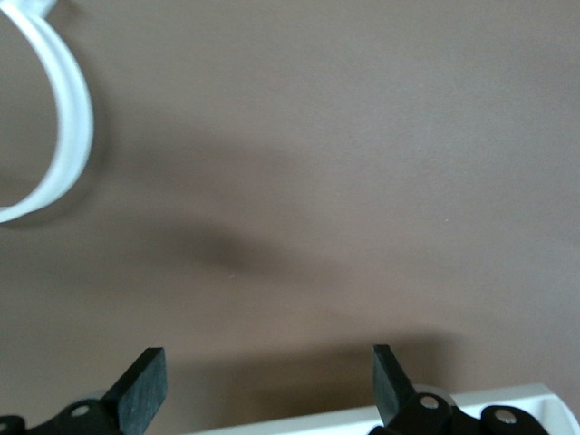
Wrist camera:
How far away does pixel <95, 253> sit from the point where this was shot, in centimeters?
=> 27.3 centimeters.
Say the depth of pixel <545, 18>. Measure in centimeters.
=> 23.9 centimeters.
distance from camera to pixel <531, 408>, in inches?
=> 8.5 inches.
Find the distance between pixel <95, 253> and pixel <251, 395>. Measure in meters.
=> 0.182 meters.
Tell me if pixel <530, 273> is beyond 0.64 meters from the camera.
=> No.
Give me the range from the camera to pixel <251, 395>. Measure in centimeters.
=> 31.6 centimeters.
